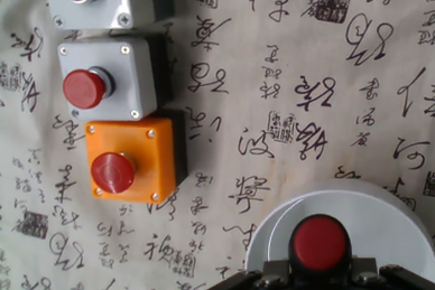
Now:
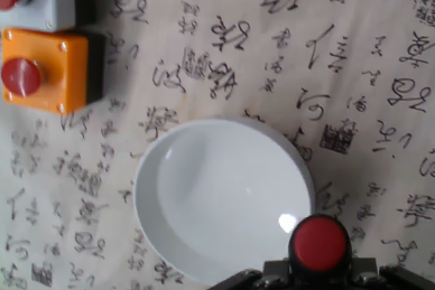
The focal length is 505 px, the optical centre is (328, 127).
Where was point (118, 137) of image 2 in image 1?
[208, 212]
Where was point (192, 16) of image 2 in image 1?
[274, 79]
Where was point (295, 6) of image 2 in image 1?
[382, 54]
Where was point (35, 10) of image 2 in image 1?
[117, 101]
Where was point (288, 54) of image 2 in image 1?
[379, 104]
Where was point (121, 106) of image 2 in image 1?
[209, 181]
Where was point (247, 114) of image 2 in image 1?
[341, 172]
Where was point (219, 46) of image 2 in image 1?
[304, 106]
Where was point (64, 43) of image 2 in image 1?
[152, 130]
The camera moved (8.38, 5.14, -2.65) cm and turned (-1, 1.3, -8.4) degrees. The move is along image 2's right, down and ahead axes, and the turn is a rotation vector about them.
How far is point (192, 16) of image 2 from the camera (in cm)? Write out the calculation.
In image 1: (274, 79)
Lens distortion: small
With the camera's turn undone = (274, 79) rotated by (1, -1.3, 8.4) degrees = (271, 62)
Disparity in x = 271 - 192 = 79 px
Pixels from centre = 271 - 328 = -57 px
Depth = (focal length * move right - pixels from centre * move ahead) / disparity = (505 * 8.38 - (-57) * (-2.65)) / 79 = (4231.9 - 151.05) / 79 = 4080.85 / 79 = 51.7 cm
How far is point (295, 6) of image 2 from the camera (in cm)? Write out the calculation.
In image 1: (382, 54)
Lens distortion: small
With the camera's turn undone = (382, 54) rotated by (1, -1.3, 8.4) degrees = (381, 53)
Disparity in x = 381 - 295 = 86 px
Pixels from centre = 381 - 328 = 53 px
Depth = (focal length * move right - pixels from centre * move ahead) / disparity = (505 * 8.38 - 53 * (-2.65)) / 86 = (4231.9 - (-140.45)) / 86 = 4372.35 / 86 = 50.8 cm
